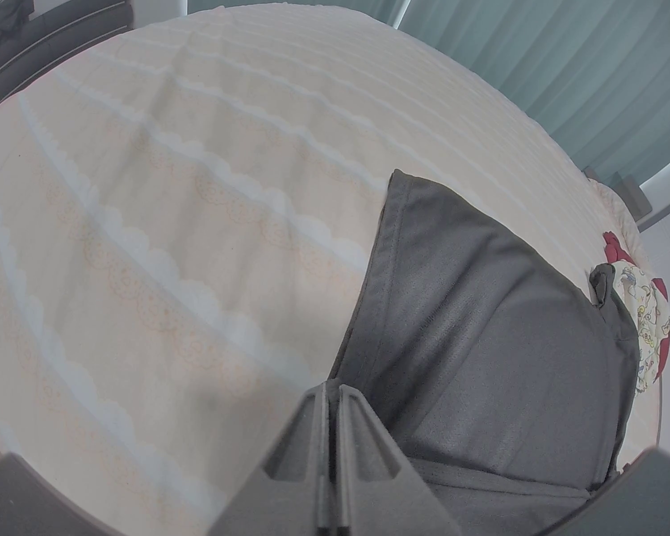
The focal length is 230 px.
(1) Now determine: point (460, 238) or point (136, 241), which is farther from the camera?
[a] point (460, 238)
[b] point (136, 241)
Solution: a
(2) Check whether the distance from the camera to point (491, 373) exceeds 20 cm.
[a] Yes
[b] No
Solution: b
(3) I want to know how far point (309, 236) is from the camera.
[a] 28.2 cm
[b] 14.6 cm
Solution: b
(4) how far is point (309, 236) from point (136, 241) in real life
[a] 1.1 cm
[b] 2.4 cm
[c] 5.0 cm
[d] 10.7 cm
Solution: d
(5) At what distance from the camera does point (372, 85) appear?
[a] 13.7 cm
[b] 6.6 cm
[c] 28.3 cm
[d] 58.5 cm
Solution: c
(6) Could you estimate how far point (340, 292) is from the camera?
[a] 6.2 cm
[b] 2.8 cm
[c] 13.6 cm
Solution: c
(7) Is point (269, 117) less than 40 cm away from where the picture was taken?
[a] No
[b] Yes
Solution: b
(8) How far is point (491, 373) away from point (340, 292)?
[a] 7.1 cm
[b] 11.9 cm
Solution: b
